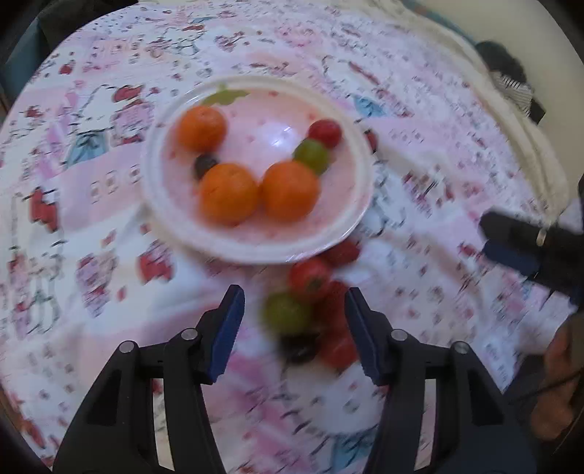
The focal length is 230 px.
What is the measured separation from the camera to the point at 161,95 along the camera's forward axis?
0.564 feet

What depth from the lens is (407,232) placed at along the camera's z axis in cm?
18.8

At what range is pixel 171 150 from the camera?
15.9 centimetres

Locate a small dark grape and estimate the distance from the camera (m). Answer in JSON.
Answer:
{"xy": [205, 164], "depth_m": 0.161}

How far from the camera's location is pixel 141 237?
134 millimetres

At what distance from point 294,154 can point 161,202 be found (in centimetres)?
11.6

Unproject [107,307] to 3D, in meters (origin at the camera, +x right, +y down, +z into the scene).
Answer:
(-0.129, 0.051, 0.110)

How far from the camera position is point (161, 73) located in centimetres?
18.3

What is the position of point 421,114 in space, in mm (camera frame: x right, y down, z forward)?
(193, -181, 264)

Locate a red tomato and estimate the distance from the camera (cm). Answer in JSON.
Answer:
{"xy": [325, 133], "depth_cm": 18.9}

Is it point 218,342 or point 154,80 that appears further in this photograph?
point 154,80

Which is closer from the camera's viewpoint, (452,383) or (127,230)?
(452,383)

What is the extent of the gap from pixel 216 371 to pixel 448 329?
0.211m

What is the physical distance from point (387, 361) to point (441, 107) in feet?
1.453

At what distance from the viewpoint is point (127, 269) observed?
122mm

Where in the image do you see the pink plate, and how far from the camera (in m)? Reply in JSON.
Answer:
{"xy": [350, 226], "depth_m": 0.162}

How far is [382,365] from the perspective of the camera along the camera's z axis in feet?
0.204

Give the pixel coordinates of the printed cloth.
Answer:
(91, 204)

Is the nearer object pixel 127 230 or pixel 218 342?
pixel 218 342

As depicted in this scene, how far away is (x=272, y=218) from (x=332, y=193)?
6.0cm

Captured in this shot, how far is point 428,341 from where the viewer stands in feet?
0.523

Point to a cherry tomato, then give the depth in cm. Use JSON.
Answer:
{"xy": [310, 277], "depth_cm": 12.8}

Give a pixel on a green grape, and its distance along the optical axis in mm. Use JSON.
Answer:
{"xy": [311, 155], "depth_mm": 181}
